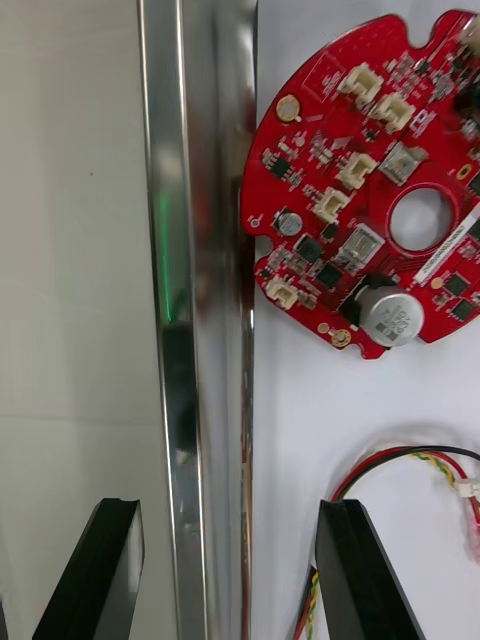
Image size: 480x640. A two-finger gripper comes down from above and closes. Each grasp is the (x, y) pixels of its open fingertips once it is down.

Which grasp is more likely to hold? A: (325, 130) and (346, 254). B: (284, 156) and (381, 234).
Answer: B

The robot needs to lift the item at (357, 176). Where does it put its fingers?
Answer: [[300, 156], [379, 219]]

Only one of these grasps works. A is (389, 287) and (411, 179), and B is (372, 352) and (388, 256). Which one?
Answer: B

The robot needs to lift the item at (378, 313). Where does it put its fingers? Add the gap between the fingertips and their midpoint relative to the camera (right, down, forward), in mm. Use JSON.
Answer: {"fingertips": [[334, 352], [425, 257]], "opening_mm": 38, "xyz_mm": [44, -4, 118]}

